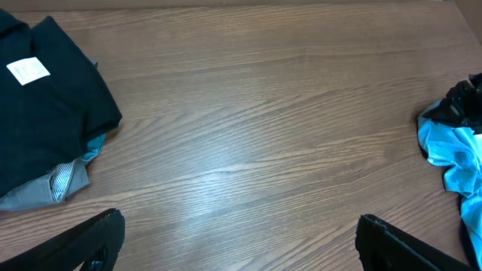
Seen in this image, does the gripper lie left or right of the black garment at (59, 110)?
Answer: right
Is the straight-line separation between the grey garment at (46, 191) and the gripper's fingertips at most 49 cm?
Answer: yes
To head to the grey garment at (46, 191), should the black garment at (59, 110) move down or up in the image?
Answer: down
